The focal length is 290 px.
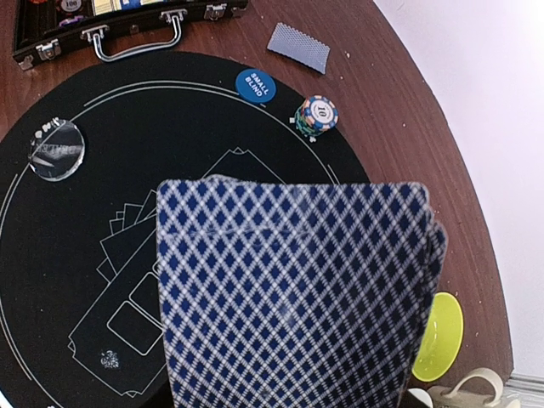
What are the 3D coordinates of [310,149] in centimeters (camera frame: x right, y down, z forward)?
(4.0, -6.0, 32.9)

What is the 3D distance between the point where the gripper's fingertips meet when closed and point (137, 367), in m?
0.20

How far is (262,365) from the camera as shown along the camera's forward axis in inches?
2.37

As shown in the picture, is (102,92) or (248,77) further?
(248,77)

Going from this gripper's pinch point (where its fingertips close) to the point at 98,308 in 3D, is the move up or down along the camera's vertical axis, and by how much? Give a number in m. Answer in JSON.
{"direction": "down", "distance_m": 0.042}

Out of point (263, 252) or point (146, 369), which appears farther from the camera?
point (146, 369)

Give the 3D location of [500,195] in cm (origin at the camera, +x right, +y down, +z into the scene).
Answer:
(40.9, -1.2, 41.7)

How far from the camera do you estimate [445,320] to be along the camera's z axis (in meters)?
0.32

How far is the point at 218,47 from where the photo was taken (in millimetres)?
317

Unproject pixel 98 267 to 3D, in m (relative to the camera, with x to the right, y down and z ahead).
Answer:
(-0.161, 0.060, 0.223)

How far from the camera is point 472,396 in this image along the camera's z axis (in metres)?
0.26

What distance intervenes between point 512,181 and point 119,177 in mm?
584

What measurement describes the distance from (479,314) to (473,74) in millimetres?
423

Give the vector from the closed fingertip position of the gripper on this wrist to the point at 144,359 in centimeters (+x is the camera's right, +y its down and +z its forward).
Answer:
(-12.3, 9.1, 12.7)

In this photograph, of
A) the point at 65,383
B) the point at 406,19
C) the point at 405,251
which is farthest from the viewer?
the point at 406,19

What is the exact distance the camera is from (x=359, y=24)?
1.418 ft

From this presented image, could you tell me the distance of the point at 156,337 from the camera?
22.9 cm

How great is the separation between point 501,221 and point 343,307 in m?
0.55

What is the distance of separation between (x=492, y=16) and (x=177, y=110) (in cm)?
50.3

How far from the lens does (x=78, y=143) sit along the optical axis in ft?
0.76

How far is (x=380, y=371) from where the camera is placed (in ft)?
0.19

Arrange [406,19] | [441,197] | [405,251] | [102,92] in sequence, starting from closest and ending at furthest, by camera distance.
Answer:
[405,251]
[102,92]
[441,197]
[406,19]

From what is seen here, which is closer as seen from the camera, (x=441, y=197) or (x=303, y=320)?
(x=303, y=320)

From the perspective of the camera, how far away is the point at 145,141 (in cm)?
26.2

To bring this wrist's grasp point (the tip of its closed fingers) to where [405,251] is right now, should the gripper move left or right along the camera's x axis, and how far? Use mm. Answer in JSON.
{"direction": "right", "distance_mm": 26}

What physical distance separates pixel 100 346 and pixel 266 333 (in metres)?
0.24

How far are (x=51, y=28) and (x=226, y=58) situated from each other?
22.5 cm
